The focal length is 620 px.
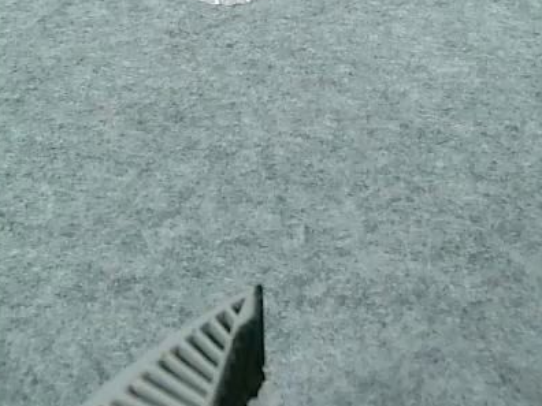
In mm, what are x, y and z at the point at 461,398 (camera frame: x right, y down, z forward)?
(62, 63, 197)

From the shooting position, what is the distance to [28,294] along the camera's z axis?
23.4 cm

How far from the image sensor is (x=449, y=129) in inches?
11.15

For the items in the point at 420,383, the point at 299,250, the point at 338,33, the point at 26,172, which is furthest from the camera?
the point at 338,33

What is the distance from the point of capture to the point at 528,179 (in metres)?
0.260

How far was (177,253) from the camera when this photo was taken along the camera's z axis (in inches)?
9.56

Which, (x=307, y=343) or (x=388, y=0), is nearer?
(x=307, y=343)

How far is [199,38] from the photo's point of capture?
34.2 centimetres

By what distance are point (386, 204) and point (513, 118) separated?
8.4 cm

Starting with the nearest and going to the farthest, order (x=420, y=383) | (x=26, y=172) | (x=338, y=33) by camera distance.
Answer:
(x=420, y=383)
(x=26, y=172)
(x=338, y=33)

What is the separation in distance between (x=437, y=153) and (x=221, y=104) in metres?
0.106

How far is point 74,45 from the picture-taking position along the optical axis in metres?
0.343

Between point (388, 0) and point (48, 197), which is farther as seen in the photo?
point (388, 0)

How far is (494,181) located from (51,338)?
7.29 inches

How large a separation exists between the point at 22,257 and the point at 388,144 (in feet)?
0.524

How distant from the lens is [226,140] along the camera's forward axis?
285mm

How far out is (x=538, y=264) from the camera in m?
0.231

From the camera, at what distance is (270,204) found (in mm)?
258

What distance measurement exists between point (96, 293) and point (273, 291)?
0.213ft

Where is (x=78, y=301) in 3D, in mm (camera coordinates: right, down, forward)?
(-70, 36, 231)

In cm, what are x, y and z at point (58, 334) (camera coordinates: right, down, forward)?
(-7.4, 4.6, 22.3)

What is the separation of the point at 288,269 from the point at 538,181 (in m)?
0.116

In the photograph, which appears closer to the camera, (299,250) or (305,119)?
(299,250)
